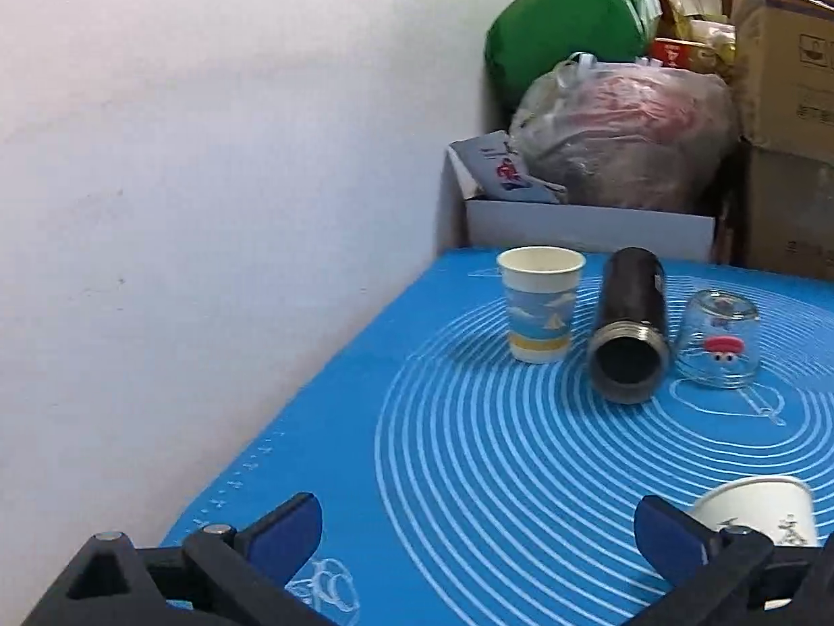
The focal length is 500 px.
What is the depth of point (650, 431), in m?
0.345
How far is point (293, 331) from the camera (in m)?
0.424
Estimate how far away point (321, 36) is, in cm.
37.9
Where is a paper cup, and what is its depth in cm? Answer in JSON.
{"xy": [540, 278], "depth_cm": 38.8}
